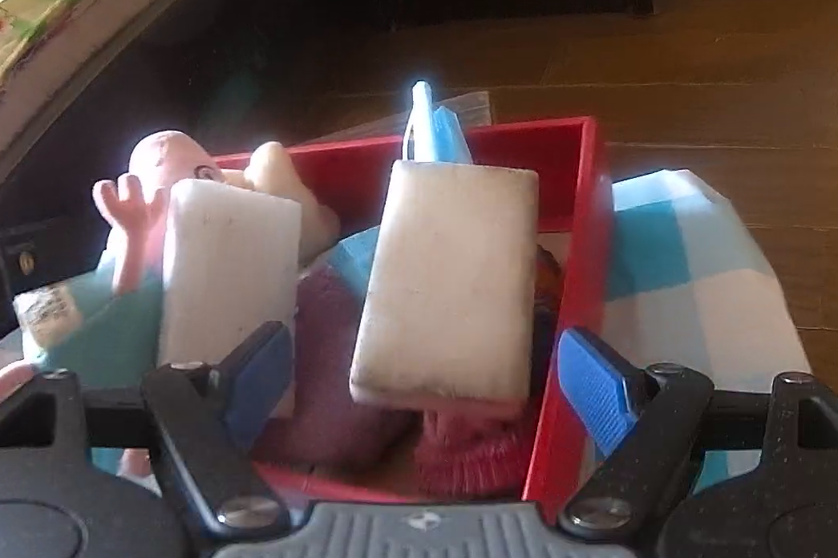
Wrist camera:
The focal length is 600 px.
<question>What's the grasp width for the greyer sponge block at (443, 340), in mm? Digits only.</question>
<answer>61</answer>
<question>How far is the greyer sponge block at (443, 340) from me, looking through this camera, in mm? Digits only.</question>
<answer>200</answer>
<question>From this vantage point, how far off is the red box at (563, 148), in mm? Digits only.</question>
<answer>283</answer>
